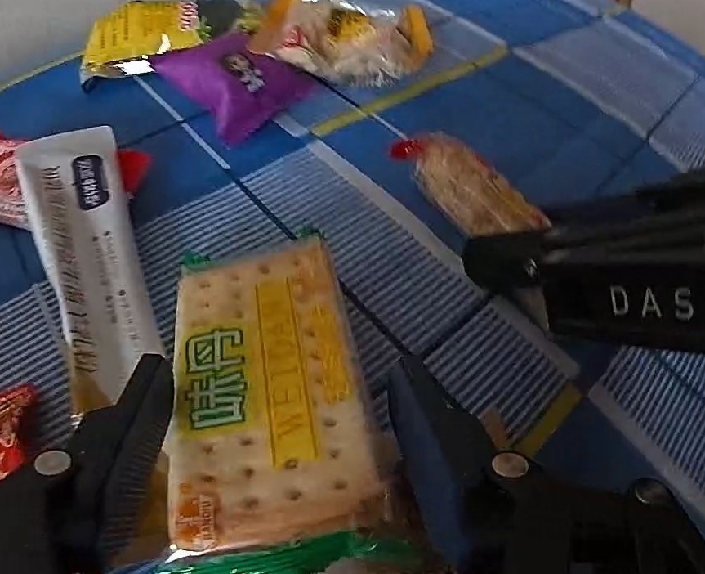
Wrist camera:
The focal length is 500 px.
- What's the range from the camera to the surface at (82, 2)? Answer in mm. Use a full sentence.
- The distance between the lens and the surface at (82, 2) is 283 mm.
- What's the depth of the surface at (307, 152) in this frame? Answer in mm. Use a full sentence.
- The distance from the camera to the surface at (307, 152) is 217 mm.
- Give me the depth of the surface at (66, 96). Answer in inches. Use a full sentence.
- The distance between the lens and the surface at (66, 96) is 9 in.
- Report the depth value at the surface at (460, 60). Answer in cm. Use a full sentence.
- The surface at (460, 60) sits 28 cm from the camera.
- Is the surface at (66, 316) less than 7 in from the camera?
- Yes.
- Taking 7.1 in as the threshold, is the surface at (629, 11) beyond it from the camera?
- Yes.
